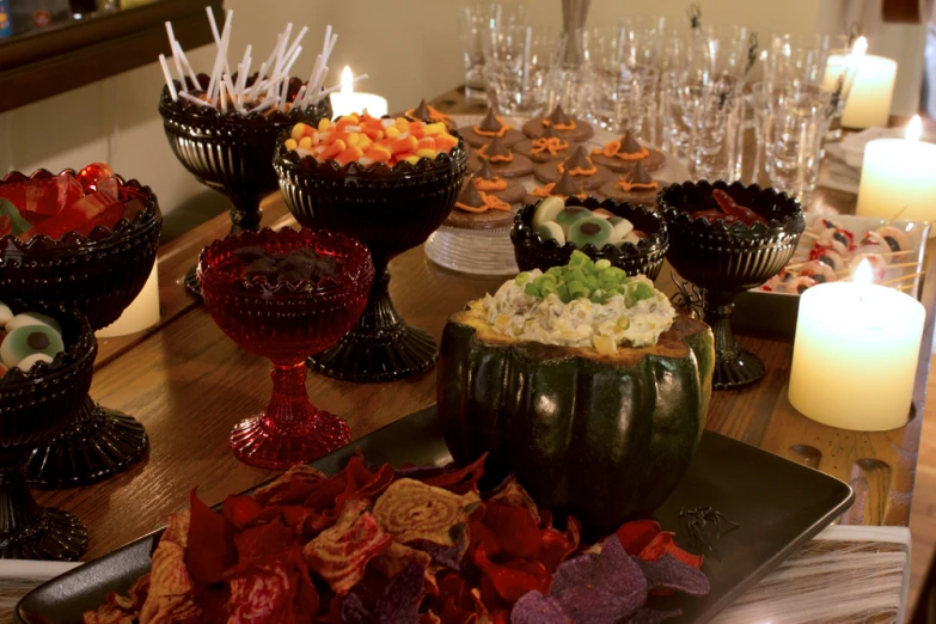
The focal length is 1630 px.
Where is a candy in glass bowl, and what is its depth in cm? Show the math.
Location: (379, 214)
Edge pixels: (365, 114), (384, 379)
Size in pixels = √((384 − 365)² + (379 − 114)²) = 266 px
True size ≈ 18.1 cm
Distance = focal length × true size / size in pixels = 1630 × 18.1 / 266 = 110.9 cm
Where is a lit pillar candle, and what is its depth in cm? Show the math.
Location: (856, 354)
Edge pixels: (848, 428), (866, 261)
Size in pixels = √((866 − 848)² + (428 − 261)²) = 168 px
True size ≈ 11.3 cm
Distance = focal length × true size / size in pixels = 1630 × 11.3 / 168 = 109.6 cm
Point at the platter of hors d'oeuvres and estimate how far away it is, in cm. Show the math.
Location: (854, 249)
Edge pixels: (757, 288), (925, 244)
Size in pixels = √((925 − 757)² + (288 − 244)²) = 174 px
True size ≈ 13.7 cm
Distance = focal length × true size / size in pixels = 1630 × 13.7 / 174 = 128.3 cm
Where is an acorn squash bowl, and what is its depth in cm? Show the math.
Location: (577, 416)
Edge pixels: (436, 392), (699, 435)
Size in pixels = √((699 − 436)² + (435 − 392)²) = 266 px
True size ≈ 15.3 cm
Distance = focal length × true size / size in pixels = 1630 × 15.3 / 266 = 93.8 cm
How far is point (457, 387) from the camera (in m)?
0.953
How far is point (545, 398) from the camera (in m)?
0.922
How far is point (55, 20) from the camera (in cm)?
140.6
